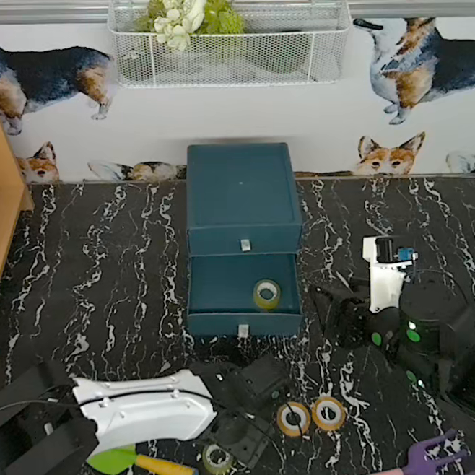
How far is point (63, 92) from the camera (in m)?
1.094
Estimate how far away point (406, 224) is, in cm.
116.0
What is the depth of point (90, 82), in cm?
107.5
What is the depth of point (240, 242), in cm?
89.0
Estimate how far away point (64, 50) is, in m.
1.021
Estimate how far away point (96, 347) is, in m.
0.982
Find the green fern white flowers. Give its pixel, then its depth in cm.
(185, 5), 80.7 cm
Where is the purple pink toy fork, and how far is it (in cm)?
(424, 468), 83.9 cm
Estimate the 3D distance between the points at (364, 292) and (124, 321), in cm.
50.9
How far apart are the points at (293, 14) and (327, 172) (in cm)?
44.5
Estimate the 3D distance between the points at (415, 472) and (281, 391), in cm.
30.3
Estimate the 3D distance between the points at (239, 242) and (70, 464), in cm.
49.6
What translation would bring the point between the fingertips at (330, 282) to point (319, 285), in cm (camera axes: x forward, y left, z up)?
-3.9, 2.4, 0.0
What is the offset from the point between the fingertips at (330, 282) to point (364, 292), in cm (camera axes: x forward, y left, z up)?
-9.4, -2.0, -0.3
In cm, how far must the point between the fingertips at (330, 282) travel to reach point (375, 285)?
10.5
